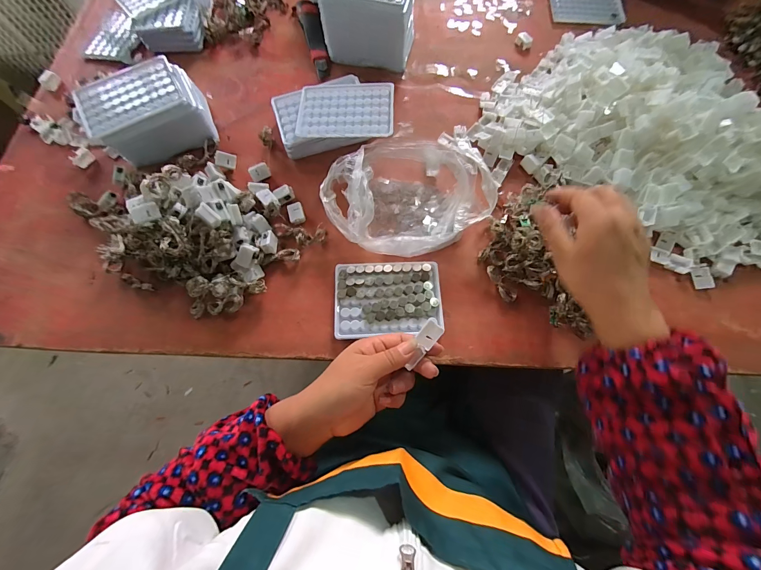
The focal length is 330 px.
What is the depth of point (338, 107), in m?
0.441
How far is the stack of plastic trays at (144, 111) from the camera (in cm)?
46.2
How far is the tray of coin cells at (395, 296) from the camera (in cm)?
40.0
